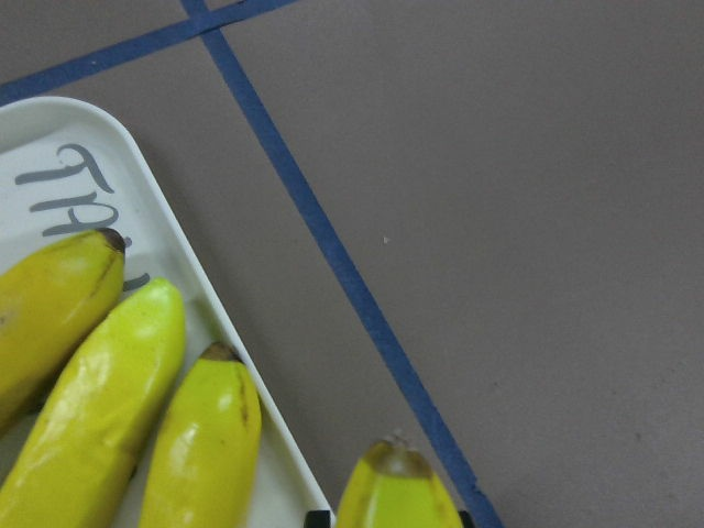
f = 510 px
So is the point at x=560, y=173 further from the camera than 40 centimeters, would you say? no
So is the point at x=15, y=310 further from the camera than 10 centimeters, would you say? yes
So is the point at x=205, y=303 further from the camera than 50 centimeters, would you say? no
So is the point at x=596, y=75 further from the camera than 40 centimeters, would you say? no
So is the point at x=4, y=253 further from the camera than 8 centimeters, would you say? yes
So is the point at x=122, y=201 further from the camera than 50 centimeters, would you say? no
